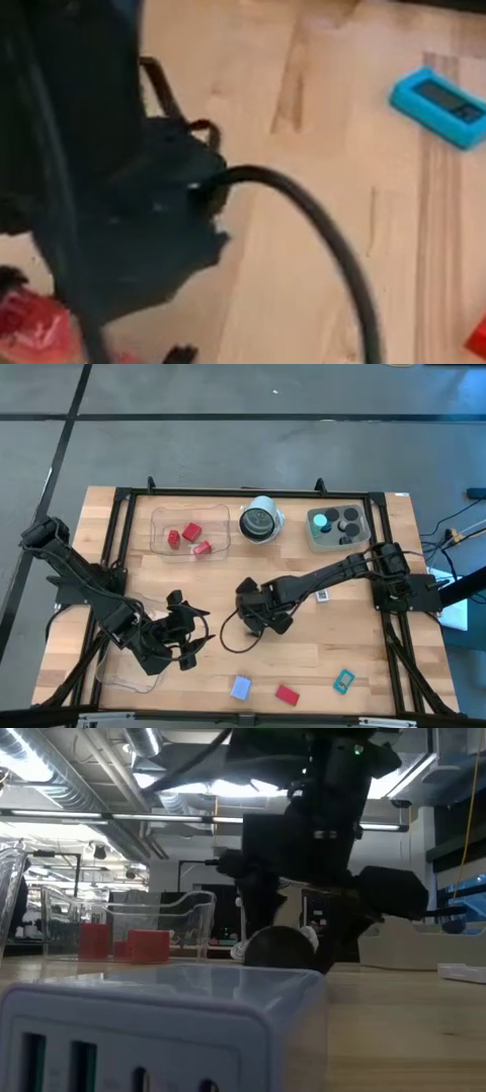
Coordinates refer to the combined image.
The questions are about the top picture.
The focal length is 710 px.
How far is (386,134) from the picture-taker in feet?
1.66

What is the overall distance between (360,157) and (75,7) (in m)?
0.35

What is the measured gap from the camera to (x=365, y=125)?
508 millimetres

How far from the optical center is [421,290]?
409mm

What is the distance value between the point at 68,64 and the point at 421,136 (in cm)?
38.0

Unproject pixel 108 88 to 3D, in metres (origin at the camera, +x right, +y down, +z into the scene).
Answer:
(-0.031, -0.022, 0.163)

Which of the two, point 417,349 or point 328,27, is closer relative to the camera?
point 417,349

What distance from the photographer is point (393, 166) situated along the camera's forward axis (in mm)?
482

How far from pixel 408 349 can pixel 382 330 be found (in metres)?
0.02

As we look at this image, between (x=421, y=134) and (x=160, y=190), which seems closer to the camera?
(x=160, y=190)

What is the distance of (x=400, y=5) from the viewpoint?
2.061 ft

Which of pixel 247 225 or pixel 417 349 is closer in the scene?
pixel 417 349

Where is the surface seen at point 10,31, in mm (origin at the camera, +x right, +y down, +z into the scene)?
(-52, -34, 154)

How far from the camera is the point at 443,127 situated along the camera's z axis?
19.93 inches

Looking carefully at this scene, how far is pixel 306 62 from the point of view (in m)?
0.55

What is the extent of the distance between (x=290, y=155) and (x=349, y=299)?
0.12 metres

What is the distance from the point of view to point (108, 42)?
15.8 cm
